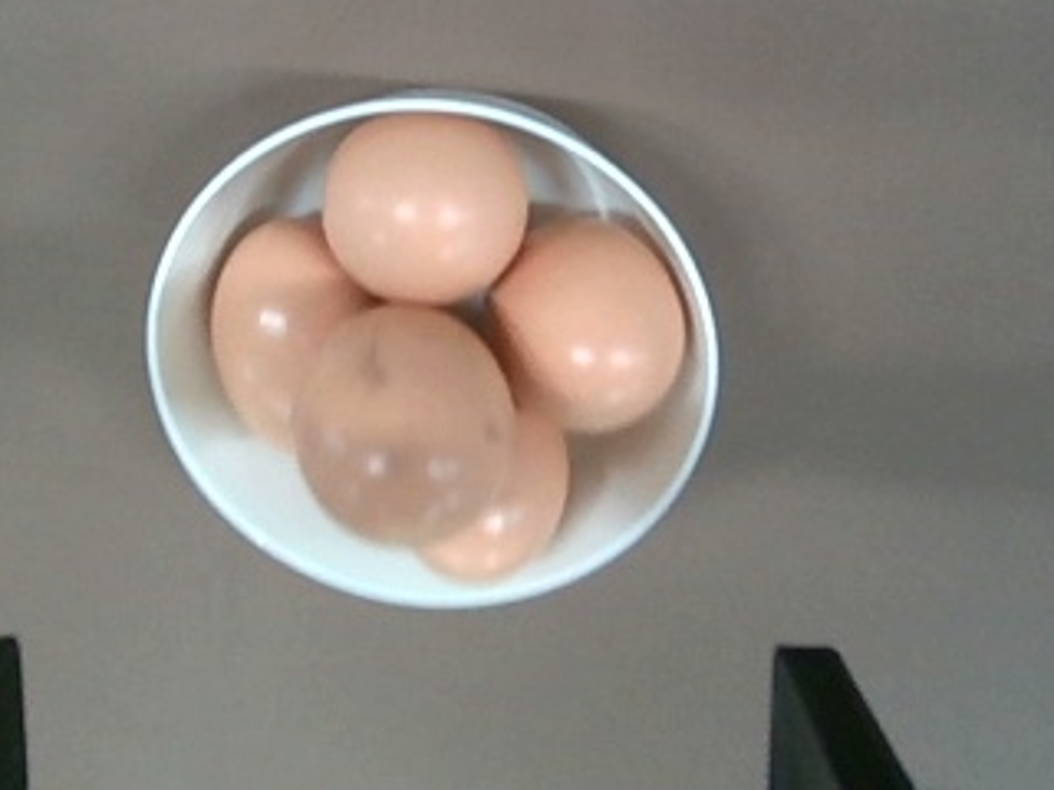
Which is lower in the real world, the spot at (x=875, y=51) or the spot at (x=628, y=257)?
The spot at (x=875, y=51)
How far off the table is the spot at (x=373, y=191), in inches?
2.0 in
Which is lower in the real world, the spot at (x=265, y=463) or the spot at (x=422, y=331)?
The spot at (x=265, y=463)
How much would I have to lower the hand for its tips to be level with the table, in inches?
5.8 in
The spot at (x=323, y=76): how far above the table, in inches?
0.0 in
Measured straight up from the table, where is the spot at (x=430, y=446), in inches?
2.8 in
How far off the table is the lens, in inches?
10.8 in
